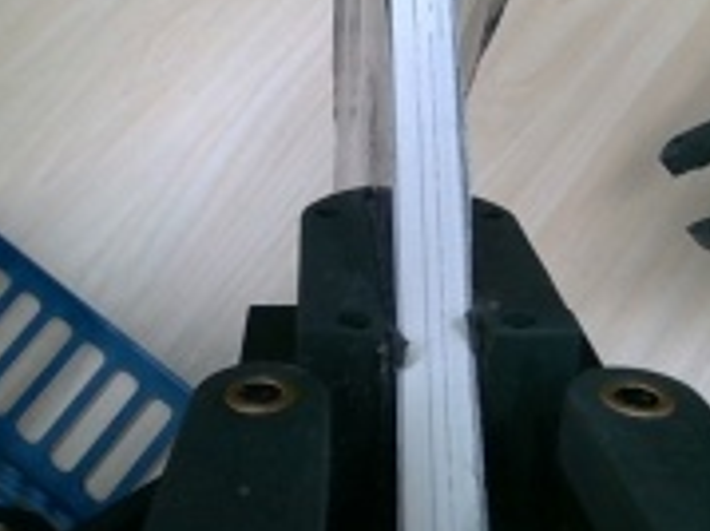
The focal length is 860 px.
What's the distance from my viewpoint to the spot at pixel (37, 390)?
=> That's 0.456 meters.
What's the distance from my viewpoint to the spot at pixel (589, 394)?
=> Somewhere near 0.075 meters.
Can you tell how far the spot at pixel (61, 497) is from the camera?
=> 0.435 meters from the camera.
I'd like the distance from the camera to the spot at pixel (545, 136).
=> It's 0.490 meters away.
